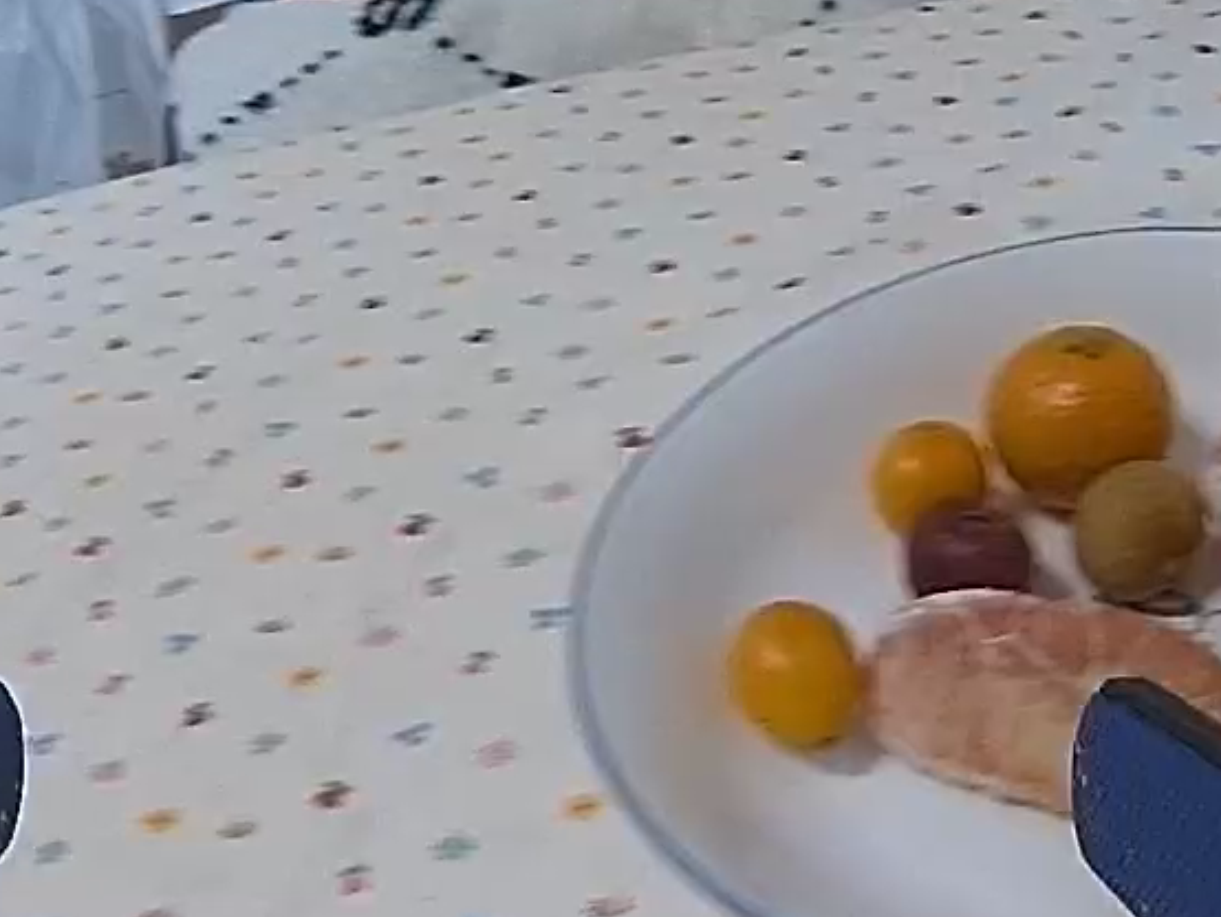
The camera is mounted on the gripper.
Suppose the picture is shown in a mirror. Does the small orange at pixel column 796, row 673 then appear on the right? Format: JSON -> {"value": "no"}
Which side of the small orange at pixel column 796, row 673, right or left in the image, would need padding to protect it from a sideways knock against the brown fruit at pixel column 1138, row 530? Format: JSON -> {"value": "right"}
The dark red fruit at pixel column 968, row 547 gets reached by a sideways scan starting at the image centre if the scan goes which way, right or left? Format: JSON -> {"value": "right"}
